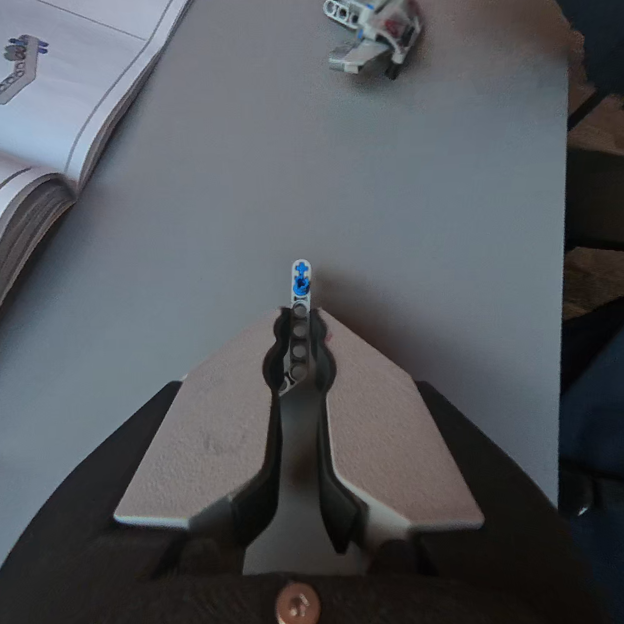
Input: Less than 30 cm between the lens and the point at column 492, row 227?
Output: yes
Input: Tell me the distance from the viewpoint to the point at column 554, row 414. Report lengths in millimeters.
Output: 176 mm
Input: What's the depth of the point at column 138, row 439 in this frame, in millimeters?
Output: 76 mm
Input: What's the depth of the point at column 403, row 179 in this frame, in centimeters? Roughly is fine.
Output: 21 cm
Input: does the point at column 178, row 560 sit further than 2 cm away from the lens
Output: yes
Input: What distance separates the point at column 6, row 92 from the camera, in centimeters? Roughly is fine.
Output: 16 cm
